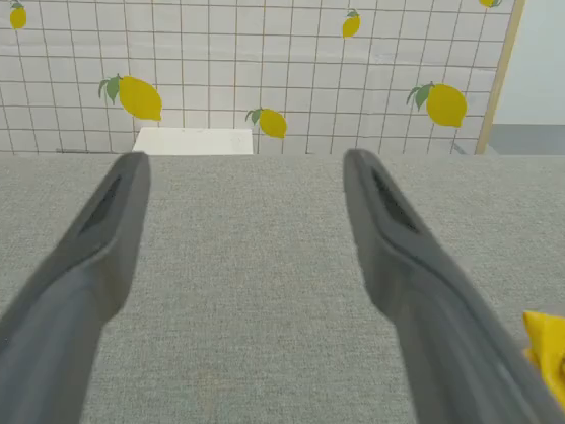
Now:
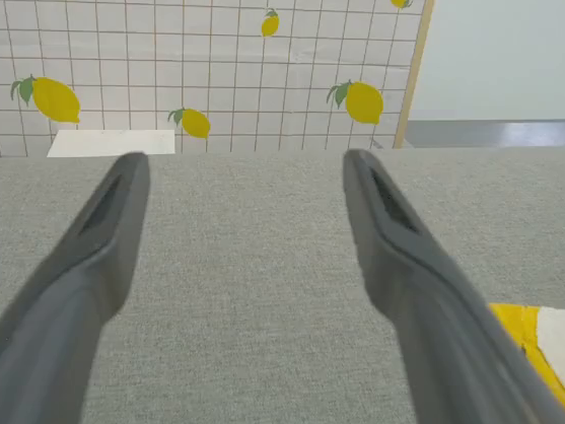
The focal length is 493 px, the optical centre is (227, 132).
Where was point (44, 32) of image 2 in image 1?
[131, 34]
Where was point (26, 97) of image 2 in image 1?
[113, 96]
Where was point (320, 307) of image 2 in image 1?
hidden
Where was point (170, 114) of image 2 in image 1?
[248, 113]
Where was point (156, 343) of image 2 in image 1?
[278, 337]
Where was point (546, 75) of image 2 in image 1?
out of view
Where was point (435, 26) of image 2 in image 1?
[523, 26]
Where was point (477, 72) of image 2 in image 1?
out of view
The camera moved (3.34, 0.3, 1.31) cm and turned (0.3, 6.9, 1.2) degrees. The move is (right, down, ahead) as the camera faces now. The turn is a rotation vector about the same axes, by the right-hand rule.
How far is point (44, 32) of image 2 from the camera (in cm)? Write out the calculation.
Match in image 1: (131, 34)
Lens distortion: small
Without the rotation = (131, 34) rotated by (-0.3, -6.9, -1.2) degrees = (66, 36)
Shift in x = 66 - 44 = 22 px
Pixels from centre = 66 - 227 = -161 px
Depth = (focal length * move right - pixels from centre * move ahead) / shift = (493 * 3.34 - (-161) * 1.31) / 22 = (1646.62 - (-210.91)) / 22 = 1857.53 / 22 = 84.4 cm
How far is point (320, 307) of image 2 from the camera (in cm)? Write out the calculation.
Match in image 1: hidden, so can't triangulate
Depth ≈ 27.0 cm
